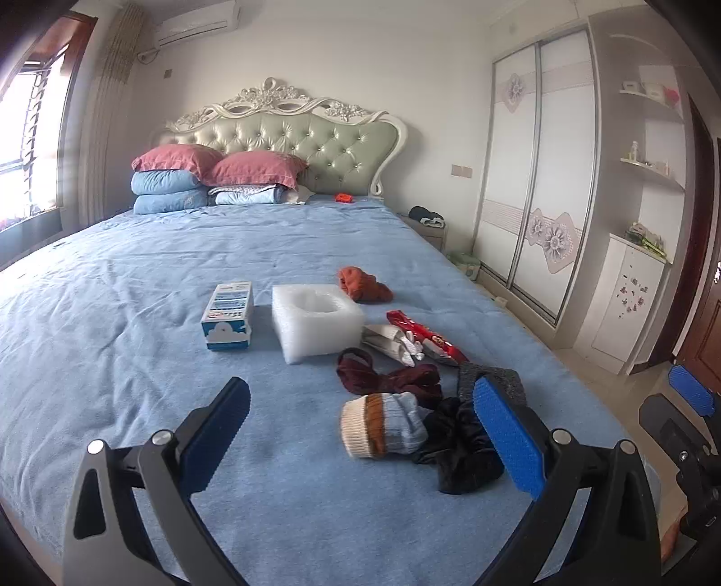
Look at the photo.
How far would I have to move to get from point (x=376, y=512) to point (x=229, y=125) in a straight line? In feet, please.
About 7.6 feet
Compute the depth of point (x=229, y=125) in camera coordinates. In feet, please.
About 5.3 feet
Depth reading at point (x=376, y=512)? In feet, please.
About 0.4 feet
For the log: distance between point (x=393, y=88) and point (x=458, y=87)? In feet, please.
About 1.9 feet
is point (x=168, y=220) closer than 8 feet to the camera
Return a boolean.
True
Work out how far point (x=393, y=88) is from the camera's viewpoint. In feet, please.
About 5.6 feet
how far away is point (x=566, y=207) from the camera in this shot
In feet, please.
About 4.0 feet
